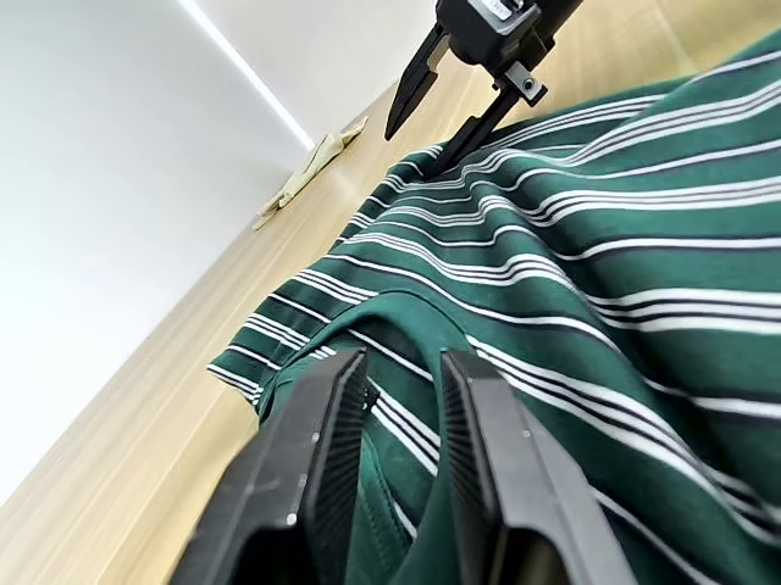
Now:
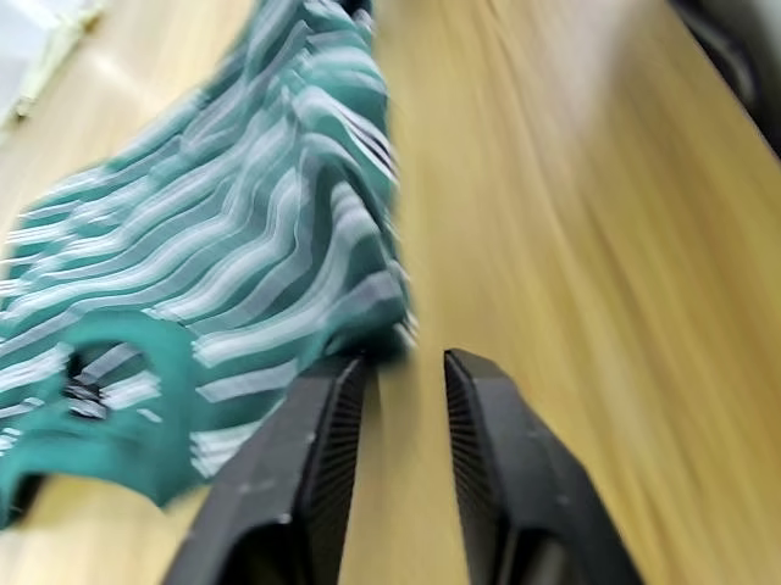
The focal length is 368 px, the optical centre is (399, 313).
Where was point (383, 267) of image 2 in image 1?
moved
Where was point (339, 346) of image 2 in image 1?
moved
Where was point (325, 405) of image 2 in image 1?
on the gripper
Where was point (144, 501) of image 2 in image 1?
out of view
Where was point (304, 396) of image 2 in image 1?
on the gripper
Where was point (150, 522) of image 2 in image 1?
out of view
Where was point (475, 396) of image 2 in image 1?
on the gripper
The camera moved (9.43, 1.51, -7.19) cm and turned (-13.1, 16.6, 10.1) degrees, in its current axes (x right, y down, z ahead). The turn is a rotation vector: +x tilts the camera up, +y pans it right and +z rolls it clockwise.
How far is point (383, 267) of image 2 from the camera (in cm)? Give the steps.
In image 1: it moved, so can't triangulate
Depth: about 10.4 cm
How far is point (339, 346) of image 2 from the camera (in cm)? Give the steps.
In image 1: it moved, so can't triangulate
Depth: about 10.5 cm
